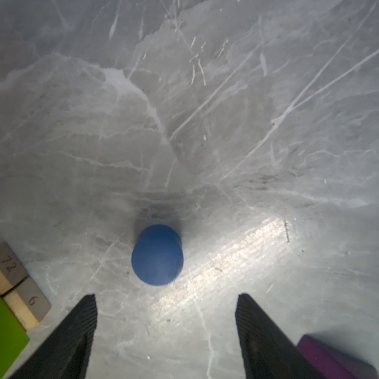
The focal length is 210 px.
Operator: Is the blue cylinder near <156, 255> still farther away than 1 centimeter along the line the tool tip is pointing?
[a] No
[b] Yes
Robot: [b] Yes
